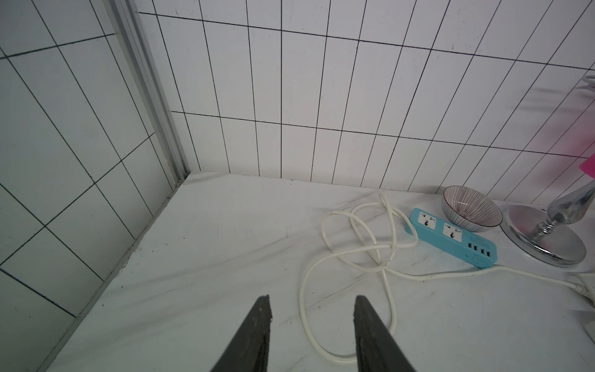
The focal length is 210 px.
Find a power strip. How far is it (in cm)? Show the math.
Pixel: (461, 243)
Endpoints: (446, 251), (458, 227)
Span in the image = √((458 - 446)² + (251 - 227)²) = 27 px
Real span ≈ 5.5 cm
Distance = focal length × real span / span in the image = 210 × 5.5 / 27 = 42.8 cm
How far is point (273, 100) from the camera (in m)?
0.417
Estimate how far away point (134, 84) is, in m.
0.375
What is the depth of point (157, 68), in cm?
38.5
